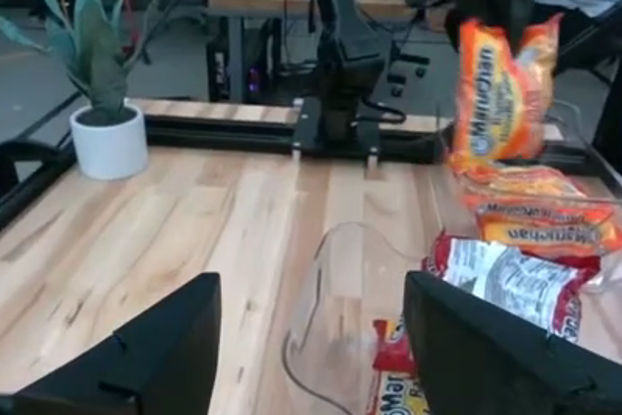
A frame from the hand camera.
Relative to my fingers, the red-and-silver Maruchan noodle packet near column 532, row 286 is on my right.
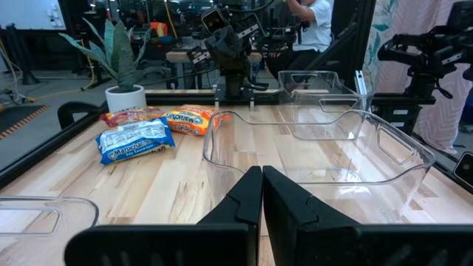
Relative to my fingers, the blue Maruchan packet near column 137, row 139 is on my left.
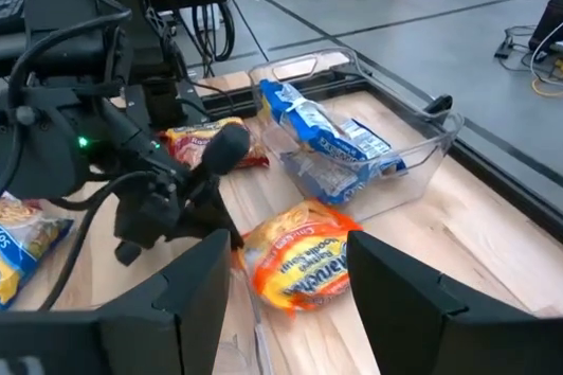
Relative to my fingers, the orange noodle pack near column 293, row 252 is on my right.
